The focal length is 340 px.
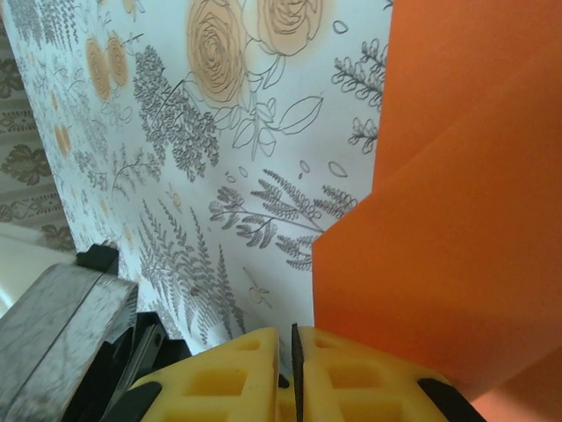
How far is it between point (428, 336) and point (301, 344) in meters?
0.028

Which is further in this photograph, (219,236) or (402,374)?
(219,236)

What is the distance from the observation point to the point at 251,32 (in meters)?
0.110

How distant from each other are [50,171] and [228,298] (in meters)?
0.570

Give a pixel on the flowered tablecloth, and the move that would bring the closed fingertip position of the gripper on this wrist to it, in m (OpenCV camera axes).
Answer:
(219, 159), offset (-0.028, -0.057, 0.053)

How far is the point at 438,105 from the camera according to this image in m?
0.069

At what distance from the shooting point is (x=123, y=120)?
0.220 m

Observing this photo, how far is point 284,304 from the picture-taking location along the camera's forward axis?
14.1cm

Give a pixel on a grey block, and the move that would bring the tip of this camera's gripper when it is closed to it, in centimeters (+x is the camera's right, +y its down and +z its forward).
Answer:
(52,334), offset (-5.4, -0.8, -1.6)

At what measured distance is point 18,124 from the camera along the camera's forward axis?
0.553m

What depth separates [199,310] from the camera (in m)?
0.216

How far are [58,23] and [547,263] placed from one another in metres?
0.344

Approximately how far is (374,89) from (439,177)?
35 mm

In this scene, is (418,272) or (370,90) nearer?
(418,272)

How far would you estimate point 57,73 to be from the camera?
0.316m

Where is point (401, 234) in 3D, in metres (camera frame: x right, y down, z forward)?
(0.022, 0.004, 0.064)

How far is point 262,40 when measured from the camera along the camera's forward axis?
0.352 feet

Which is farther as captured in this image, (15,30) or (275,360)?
(15,30)

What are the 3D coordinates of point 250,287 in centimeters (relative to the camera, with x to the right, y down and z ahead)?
(-1.5, 3.5, 15.8)
